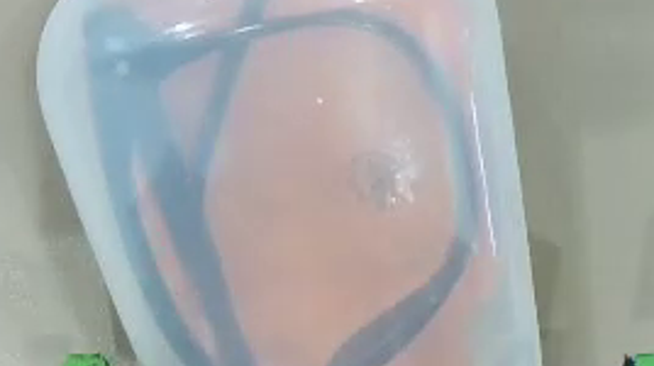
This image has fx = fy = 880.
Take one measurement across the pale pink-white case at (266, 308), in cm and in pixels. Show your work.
Actual size ~ 6.5 cm
Edges: (123, 328), (530, 273)
Size in the image = sqrt((530 - 123)**2 + (328 - 273)**2) = 411 px
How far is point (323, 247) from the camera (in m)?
0.13
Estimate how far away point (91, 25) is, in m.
0.12
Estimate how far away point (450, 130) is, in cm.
12.9
